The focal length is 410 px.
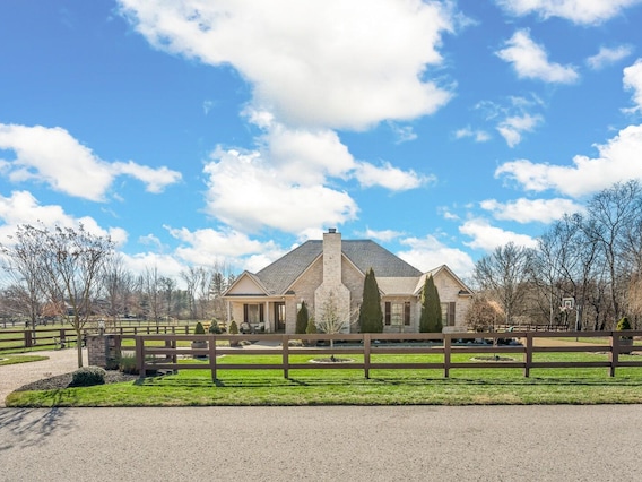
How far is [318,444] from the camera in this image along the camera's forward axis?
5752mm

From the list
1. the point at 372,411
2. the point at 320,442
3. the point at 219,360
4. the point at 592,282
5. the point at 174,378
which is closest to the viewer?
the point at 320,442

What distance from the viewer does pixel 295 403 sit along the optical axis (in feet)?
26.0

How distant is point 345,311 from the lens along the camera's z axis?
25.3 m

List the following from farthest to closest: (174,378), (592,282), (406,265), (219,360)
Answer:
1. (592,282)
2. (406,265)
3. (219,360)
4. (174,378)

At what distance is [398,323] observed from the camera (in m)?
26.7

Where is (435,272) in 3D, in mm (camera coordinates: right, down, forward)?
(7389, 2022, 26489)

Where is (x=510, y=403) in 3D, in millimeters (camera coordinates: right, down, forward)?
(3598, 3088, 7806)

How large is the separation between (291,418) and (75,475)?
322 cm

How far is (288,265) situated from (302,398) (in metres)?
21.7

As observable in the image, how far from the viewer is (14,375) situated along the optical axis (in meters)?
12.6

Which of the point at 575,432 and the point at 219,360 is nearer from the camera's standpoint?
the point at 575,432

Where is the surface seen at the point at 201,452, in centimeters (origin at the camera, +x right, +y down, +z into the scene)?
(-160, 283, 553)

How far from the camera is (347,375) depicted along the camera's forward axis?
11.0 metres

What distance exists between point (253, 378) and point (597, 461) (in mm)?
7502

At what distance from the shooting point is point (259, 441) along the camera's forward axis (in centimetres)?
590

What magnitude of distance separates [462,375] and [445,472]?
21.3 ft

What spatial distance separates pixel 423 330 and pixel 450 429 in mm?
18909

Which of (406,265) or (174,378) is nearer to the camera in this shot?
(174,378)

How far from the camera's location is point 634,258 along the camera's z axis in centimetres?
3348

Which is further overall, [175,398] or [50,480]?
[175,398]

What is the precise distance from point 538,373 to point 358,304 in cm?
1541

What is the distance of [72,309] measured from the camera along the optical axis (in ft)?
47.8
